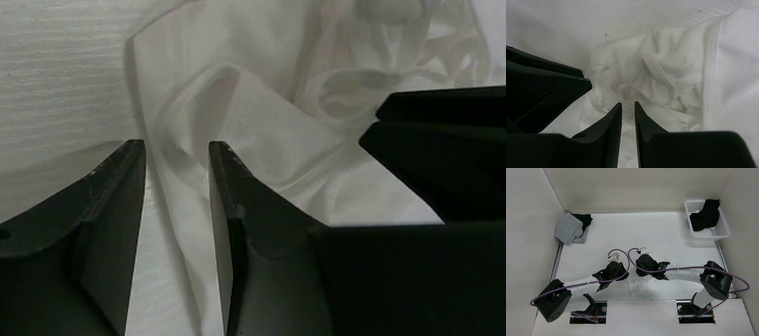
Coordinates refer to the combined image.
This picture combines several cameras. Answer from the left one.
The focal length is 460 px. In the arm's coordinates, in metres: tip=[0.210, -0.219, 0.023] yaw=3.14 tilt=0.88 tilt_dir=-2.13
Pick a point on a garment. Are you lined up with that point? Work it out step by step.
Garment: at (315, 24)
Where the gripper would land if it went straight down: (160, 144)
Error right in the picture ≈ 0.059 m
Error up in the picture ≈ 0.040 m
Picture right, in the arm's axes = (cos(yaw), sin(yaw)) = (cos(3.14), sin(3.14)) = (-1.000, 0.002)
Picture up, in the arm's axes = (-sin(yaw), cos(yaw)) = (-0.002, -1.000)
Move = error right × picture right + error up × picture up = 0.059 × (-1.000, 0.002) + 0.040 × (-0.002, -1.000) = (-0.059, -0.040) m
Goal = tip + move = (0.210, -0.219) + (-0.059, -0.040) = (0.151, -0.259) m
Distance to move = √((-0.059)² + (-0.040)²) = 0.071 m
Lined up (within 0.02 m)? 0.071 ≥ 0.02, so no
